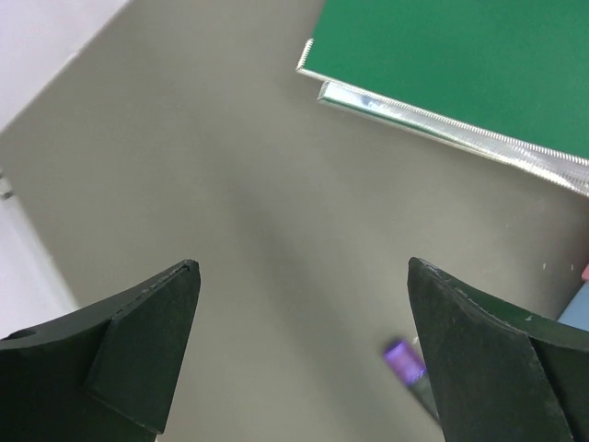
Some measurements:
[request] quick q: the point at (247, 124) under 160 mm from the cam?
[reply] no
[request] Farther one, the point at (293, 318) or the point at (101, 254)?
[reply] I'd go with the point at (101, 254).
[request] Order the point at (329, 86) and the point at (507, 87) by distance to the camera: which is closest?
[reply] It's the point at (507, 87).
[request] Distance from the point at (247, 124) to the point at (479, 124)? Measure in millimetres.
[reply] I get 220 mm.
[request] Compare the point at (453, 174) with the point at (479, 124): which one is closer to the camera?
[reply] The point at (479, 124) is closer.
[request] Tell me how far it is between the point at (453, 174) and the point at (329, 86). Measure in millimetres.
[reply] It's about 144 mm.
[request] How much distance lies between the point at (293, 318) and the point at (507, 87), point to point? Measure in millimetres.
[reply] Around 274 mm.
